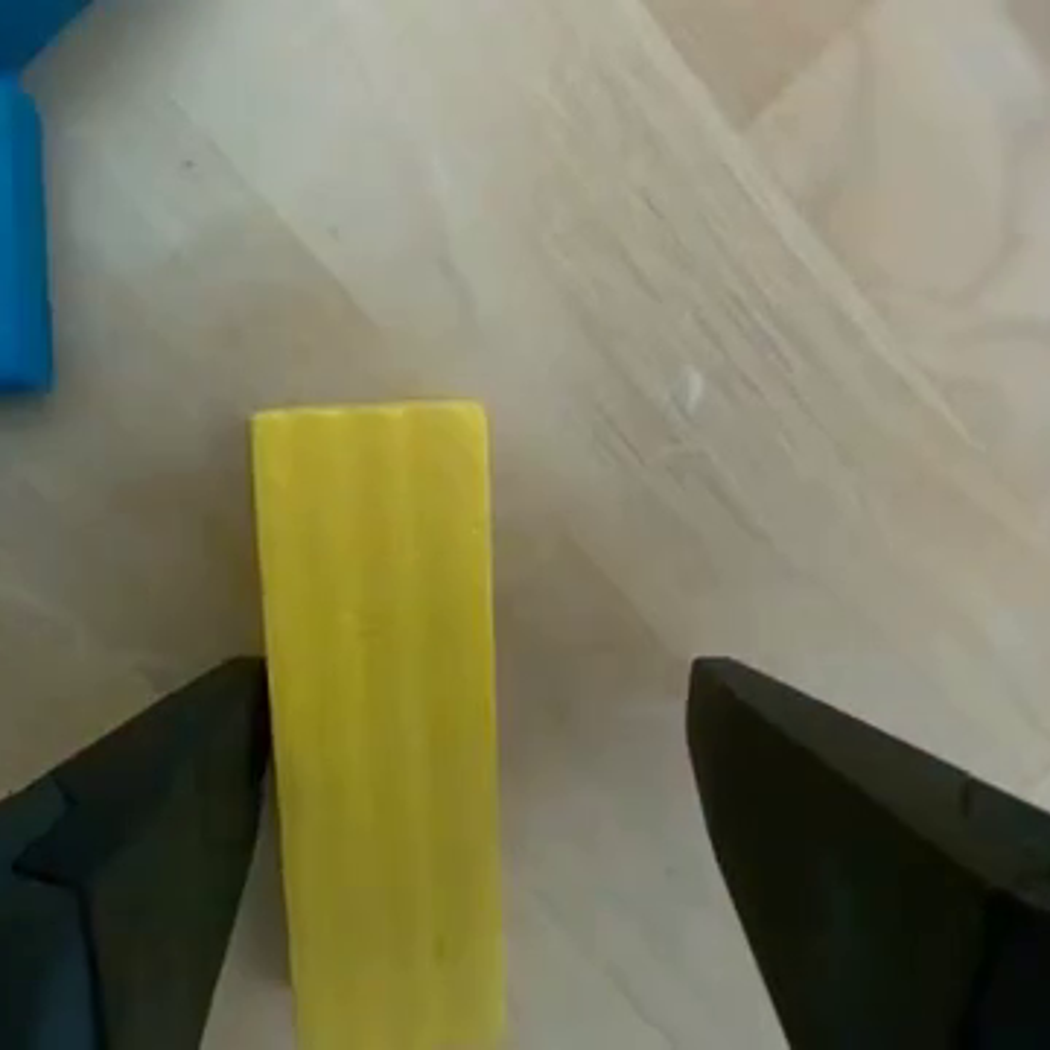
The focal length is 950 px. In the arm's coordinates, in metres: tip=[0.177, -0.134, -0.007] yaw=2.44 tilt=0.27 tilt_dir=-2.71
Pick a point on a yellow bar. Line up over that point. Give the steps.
Yellow bar: pixel (377, 675)
Going straight down, the gripper lands at: (482, 690)
Gap right in the picture ~ -0.014 m
Gap up in the picture ~ 0.005 m
Picture right, in the arm's axes = (cos(yaw), sin(yaw)) = (cos(2.44), sin(2.44)) = (-0.764, 0.645)
Picture up, in the arm's axes = (-sin(yaw), cos(yaw)) = (-0.645, -0.764)
Move = gap right * picture right + gap up * picture up = -0.014 * (-0.764, 0.645) + 0.005 * (-0.645, -0.764) = (0.007, -0.013) m
Target = tip + move = (0.177, -0.134) + (0.007, -0.013) = (0.184, -0.147) m
Distance to move = sqrt(0.007**2 + (-0.013)**2) = 0.015 m
Lined up to begin with (within 0.02 m)? 0.015 < 0.02, so yes
